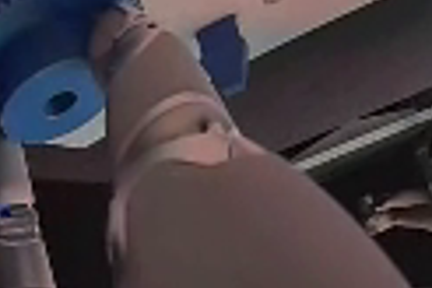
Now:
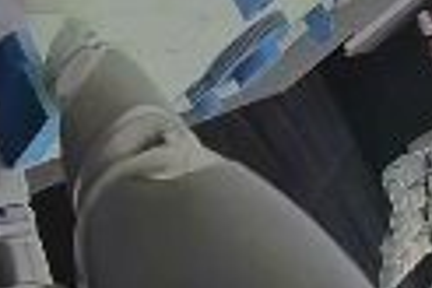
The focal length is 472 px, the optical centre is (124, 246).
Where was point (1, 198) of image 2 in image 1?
moved
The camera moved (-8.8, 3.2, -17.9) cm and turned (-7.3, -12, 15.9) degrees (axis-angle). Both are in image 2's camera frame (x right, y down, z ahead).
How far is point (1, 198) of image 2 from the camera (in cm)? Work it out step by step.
Same point in image 1: it moved, so can't triangulate
Estimated depth ≈ 14.1 cm
